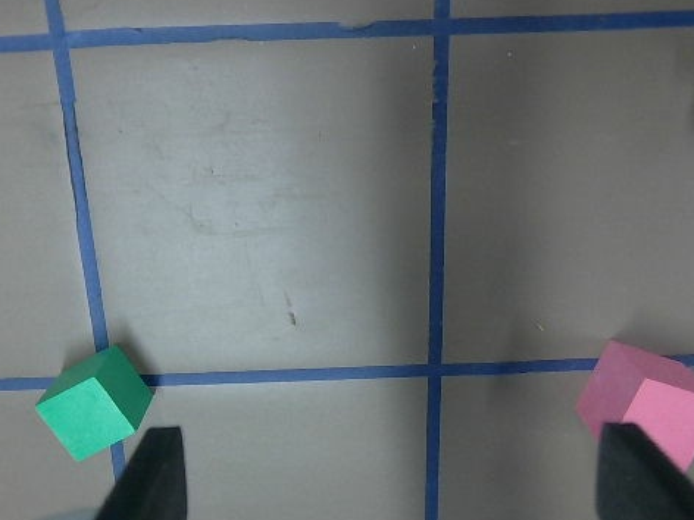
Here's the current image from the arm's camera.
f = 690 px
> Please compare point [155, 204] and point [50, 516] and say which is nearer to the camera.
Point [155, 204].
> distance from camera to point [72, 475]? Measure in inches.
20.6 in.
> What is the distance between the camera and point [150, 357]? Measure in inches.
19.5 in.
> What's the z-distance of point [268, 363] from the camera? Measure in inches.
19.6 in.
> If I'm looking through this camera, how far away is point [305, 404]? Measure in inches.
20.1 in.
